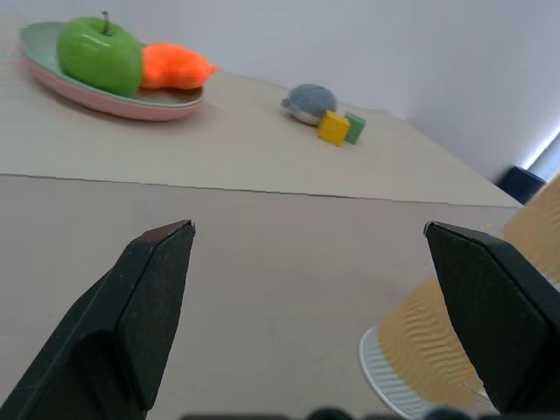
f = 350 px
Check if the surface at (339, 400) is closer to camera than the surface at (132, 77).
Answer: yes
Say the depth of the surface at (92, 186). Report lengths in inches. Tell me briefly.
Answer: Maybe 10.0 inches.
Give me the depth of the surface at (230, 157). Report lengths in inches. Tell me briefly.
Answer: Estimated at 14.9 inches.
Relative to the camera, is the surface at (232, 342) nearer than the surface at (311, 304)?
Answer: yes
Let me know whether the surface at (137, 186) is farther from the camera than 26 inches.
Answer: no
